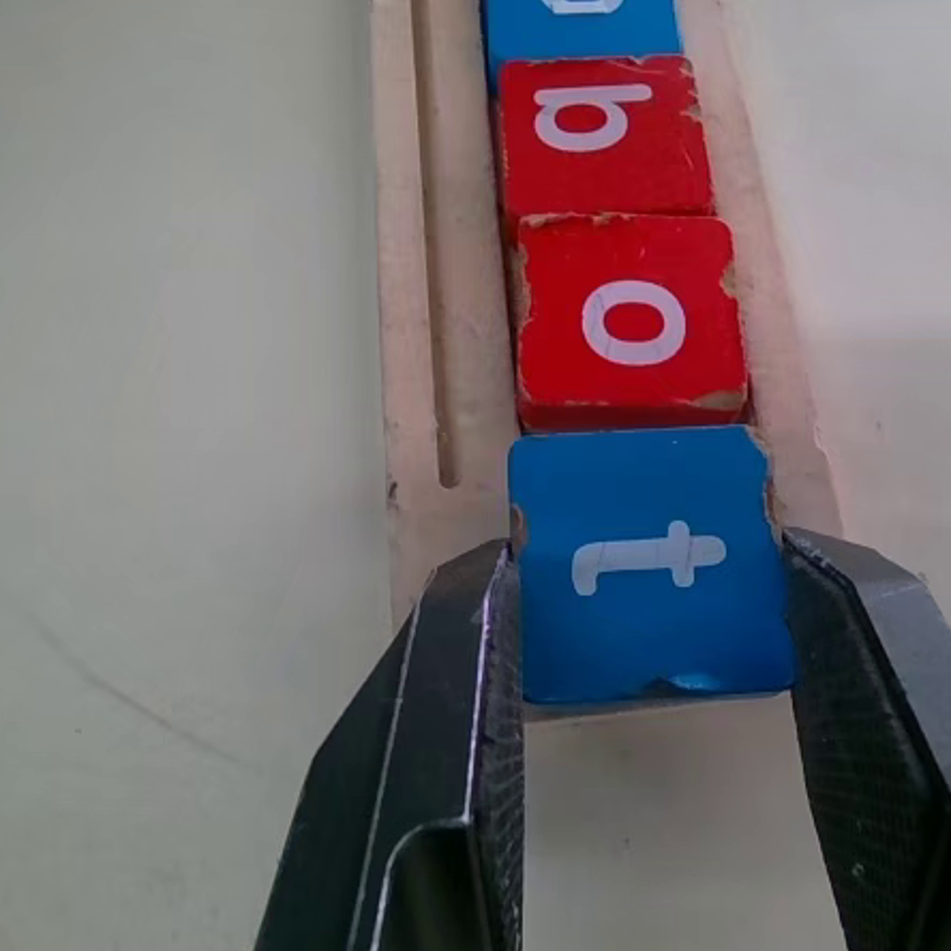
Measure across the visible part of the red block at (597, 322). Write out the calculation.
Actual size ≈ 2.9 cm
Opposite edges: (521, 324), (738, 319)
Size in the image = √((738 − 521)² + (324 − 319)²) = 217 px
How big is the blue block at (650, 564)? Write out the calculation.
Actual size ≈ 3.2 cm
Opposite edges: (640, 430), (660, 697)
Size in the image = √((660 − 640)² + (697 − 430)²) = 268 px
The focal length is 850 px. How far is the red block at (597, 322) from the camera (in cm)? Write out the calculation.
Distance from the camera = focal length × actual size ÷ size in the image = 850 × 2.9 ÷ 217 = 11.4 cm
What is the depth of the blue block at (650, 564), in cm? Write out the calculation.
Distance from the camera = focal length × actual size ÷ size in the image = 850 × 3.2 ÷ 268 = 10.1 cm
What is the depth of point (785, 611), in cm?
9.5
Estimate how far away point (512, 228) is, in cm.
11.8
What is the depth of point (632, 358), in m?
0.113
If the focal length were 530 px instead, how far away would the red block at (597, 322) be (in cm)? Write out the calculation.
Distance from the camera = focal length × actual size ÷ size in the image = 530 × 2.9 ÷ 217 = 7.1 cm
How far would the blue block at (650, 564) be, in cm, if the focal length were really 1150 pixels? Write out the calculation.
Distance from the camera = focal length × actual size ÷ size in the image = 1150 × 3.2 ÷ 268 = 13.7 cm
